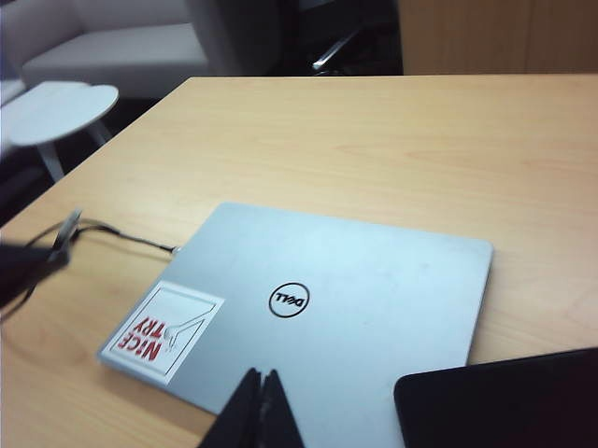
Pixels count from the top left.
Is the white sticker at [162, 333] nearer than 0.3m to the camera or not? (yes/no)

no

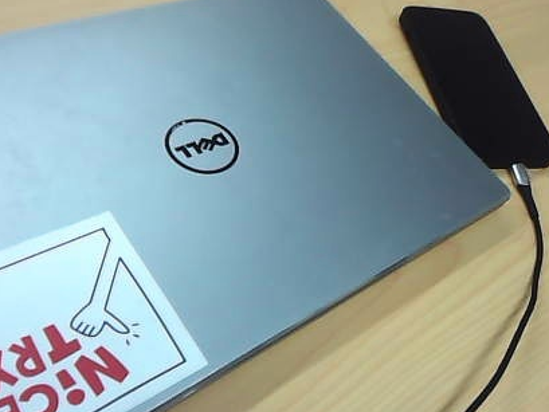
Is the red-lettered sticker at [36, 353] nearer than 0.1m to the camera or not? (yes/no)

no

